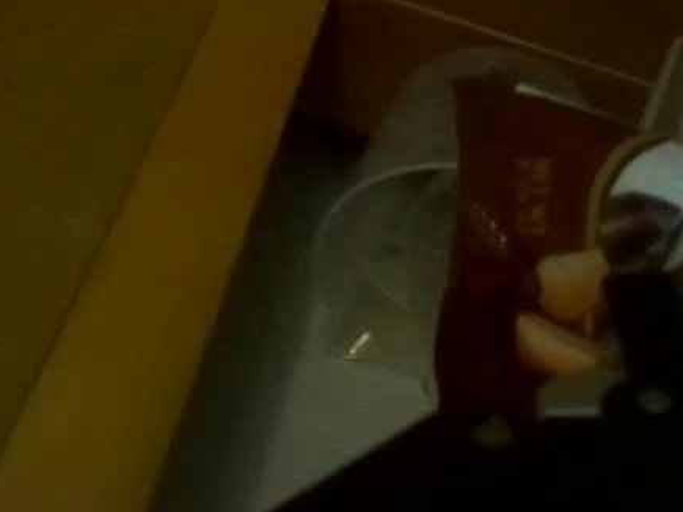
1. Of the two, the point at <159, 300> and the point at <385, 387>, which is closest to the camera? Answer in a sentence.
It's the point at <159, 300>.
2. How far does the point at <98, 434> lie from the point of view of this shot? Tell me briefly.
14.5 inches from the camera.
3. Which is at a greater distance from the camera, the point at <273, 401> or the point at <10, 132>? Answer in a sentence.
The point at <273, 401> is farther.
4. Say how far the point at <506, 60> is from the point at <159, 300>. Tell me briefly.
Best guess: 8.8 inches.
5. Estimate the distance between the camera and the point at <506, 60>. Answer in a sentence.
That's 21.3 inches.
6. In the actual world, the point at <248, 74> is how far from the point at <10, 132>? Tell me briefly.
roughly 4.1 inches
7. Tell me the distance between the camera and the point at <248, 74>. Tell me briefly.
Roughly 19.3 inches from the viewpoint.
